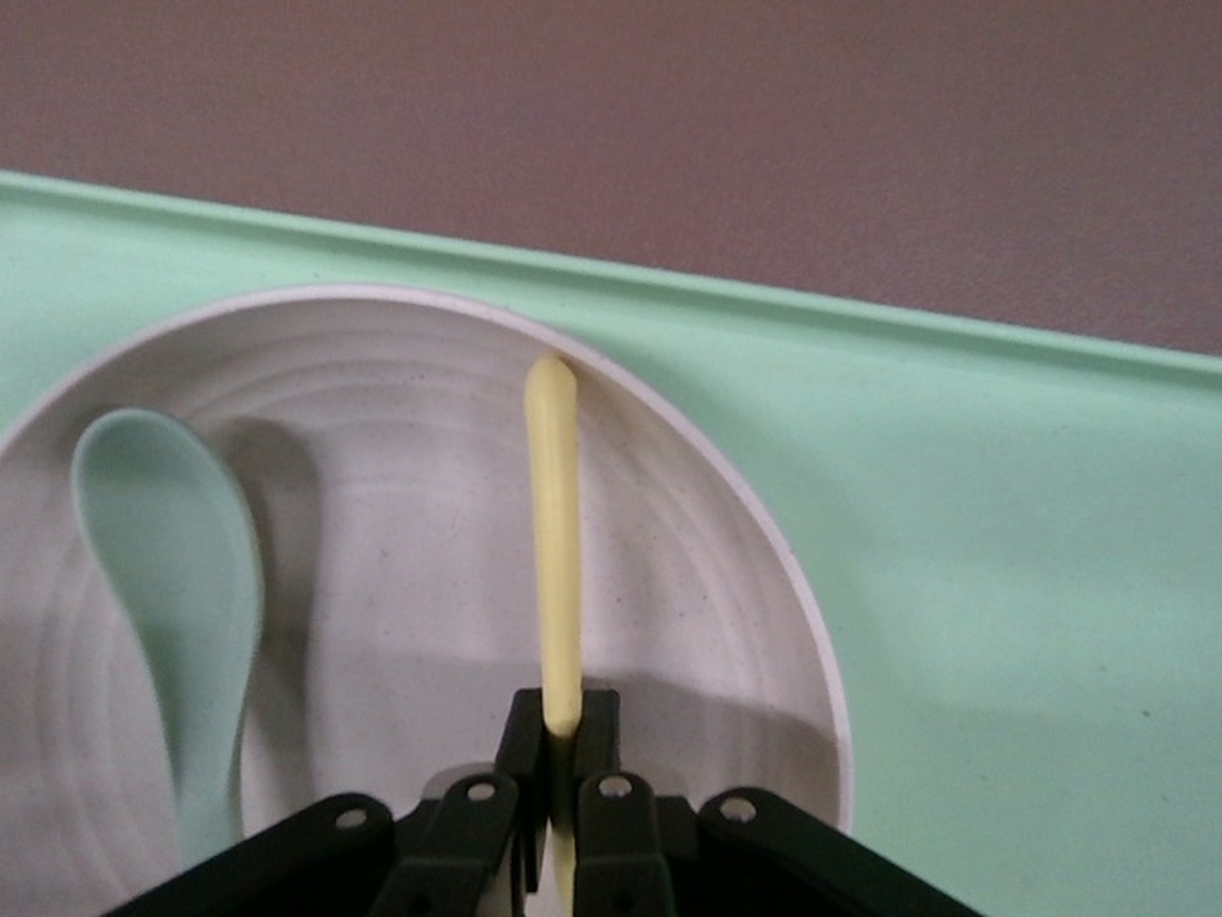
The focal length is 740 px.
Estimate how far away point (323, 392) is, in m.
0.161
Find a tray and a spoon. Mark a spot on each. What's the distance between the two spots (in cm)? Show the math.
Tray: at (995, 497), depth ≈ 16.3 cm
Spoon: at (163, 514), depth ≈ 15.4 cm
Gap in the image plane ≈ 17.9 cm
Depth gap = 16.3 - 15.4 = 0.9 cm
Total distance = √(gap in the image plane² + depth gap²) = √(17.9² + 0.9²) = 17.9 cm
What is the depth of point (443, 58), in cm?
16.6
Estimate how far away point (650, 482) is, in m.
0.158
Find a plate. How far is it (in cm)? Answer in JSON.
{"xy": [363, 405], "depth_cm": 16.4}
